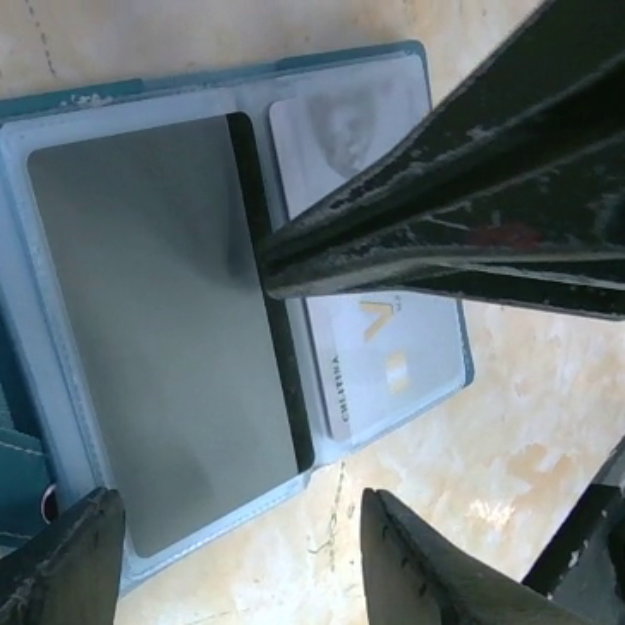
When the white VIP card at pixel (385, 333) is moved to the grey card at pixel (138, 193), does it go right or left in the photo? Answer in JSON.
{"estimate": "left"}
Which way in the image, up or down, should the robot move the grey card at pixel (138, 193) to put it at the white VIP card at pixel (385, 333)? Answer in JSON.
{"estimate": "down"}
